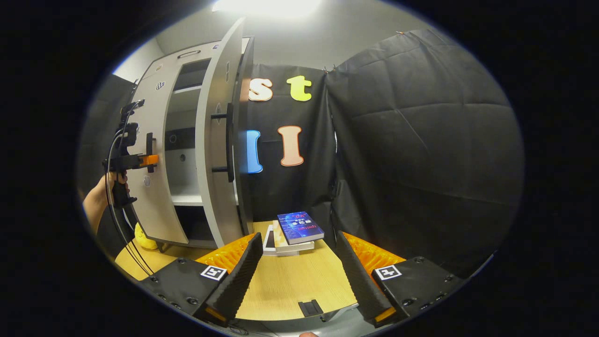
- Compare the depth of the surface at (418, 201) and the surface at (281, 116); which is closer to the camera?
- The surface at (418, 201).
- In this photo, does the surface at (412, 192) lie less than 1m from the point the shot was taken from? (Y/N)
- Y
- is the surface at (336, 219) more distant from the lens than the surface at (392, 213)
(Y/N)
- Y
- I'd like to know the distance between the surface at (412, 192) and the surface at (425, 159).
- About 0.168m apart.
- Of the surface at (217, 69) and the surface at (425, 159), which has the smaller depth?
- It looks like the surface at (217, 69) is nearer.
